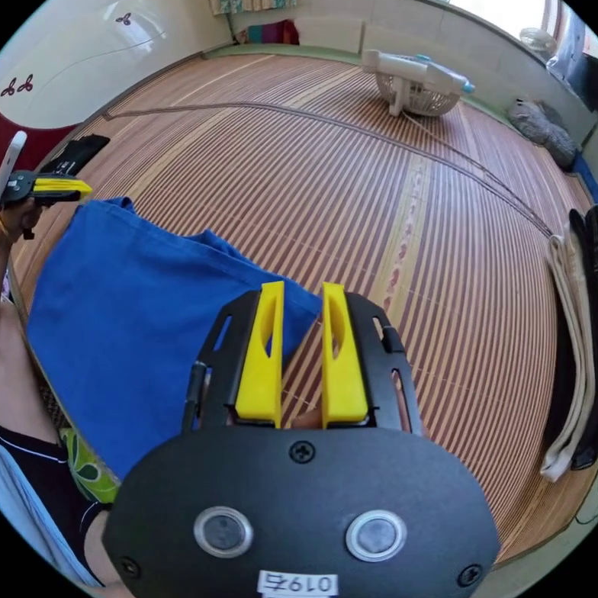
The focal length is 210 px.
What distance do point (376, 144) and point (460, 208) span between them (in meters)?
0.254

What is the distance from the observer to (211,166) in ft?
1.274

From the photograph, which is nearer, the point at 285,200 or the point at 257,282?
the point at 257,282

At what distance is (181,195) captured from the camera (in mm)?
365

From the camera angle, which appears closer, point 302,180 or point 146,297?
point 146,297

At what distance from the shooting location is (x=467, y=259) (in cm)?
30.8

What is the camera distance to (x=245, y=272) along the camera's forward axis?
293 millimetres

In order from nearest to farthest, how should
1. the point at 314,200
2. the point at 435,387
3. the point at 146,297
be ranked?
the point at 435,387 < the point at 146,297 < the point at 314,200

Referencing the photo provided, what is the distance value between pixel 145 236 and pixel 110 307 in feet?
0.472

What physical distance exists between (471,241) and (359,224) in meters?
0.231

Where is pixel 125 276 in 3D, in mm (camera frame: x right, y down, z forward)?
(-310, -36, 305)

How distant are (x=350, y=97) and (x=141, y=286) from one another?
2.861 feet

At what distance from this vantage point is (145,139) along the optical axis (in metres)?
0.474

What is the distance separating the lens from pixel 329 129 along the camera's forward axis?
17.19 inches

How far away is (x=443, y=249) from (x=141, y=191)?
2.114ft

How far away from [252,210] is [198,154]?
0.835 ft

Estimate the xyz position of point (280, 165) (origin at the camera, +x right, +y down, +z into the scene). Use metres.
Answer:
(-0.039, -0.272, 0.385)

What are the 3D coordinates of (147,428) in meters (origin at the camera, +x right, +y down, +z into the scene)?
(-0.222, 0.193, 0.234)

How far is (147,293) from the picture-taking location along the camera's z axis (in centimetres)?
29.5

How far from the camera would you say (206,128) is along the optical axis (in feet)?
1.468

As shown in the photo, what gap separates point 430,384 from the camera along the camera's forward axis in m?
0.248

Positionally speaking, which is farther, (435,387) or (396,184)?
(396,184)

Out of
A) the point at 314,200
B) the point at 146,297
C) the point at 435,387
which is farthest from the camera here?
the point at 314,200
